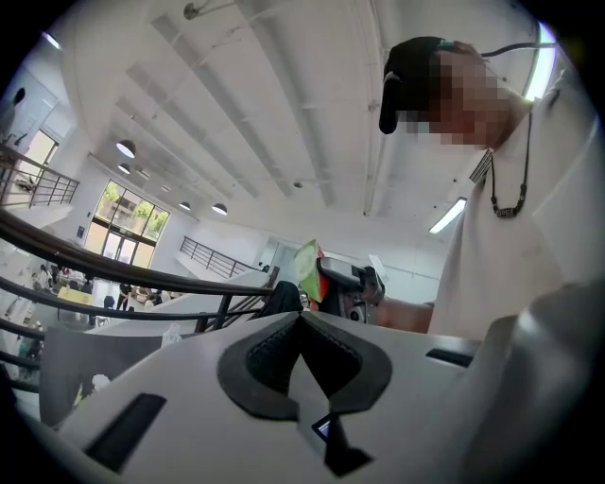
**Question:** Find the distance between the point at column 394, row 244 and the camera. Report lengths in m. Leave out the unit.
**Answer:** 3.37

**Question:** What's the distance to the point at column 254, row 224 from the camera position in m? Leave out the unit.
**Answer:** 5.13

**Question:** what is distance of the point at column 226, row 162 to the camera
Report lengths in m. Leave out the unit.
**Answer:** 3.74

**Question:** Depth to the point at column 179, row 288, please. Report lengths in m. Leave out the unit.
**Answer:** 0.57

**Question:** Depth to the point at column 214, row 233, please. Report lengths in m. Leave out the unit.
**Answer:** 5.67

